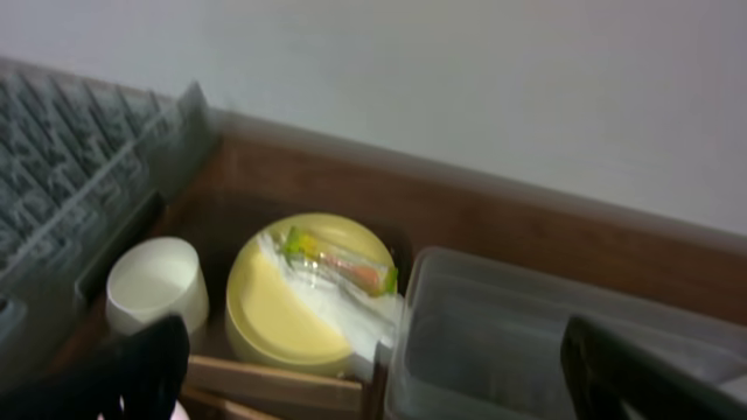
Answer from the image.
<question>If someone blew on the cup from the side facing the middle of the photo, which way would it drift in the image, left or right?</question>
<answer>left</answer>
<question>Which side of the gripper, right or left, faces away from the cup in the camera image?</question>
<answer>right</answer>
